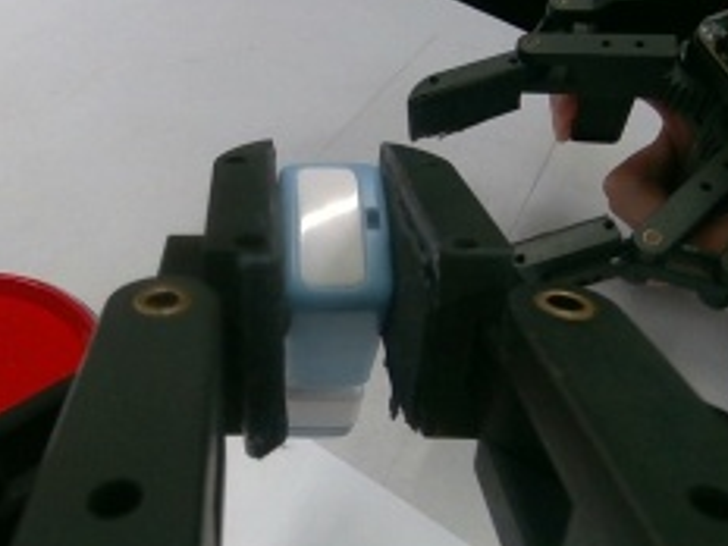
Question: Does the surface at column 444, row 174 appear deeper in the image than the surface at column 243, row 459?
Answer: No.

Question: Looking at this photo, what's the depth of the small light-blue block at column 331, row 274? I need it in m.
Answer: 0.099 m.

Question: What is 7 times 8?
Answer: 56

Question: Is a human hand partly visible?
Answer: Yes, part of a hand is visible on the right.

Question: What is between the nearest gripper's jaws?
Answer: A light-blue and white object

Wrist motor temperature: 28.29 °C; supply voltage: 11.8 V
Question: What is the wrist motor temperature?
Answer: 28.29 °C

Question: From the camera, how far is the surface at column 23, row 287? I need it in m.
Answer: 0.203 m.

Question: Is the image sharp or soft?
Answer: The image is somewhat soft and grainy.

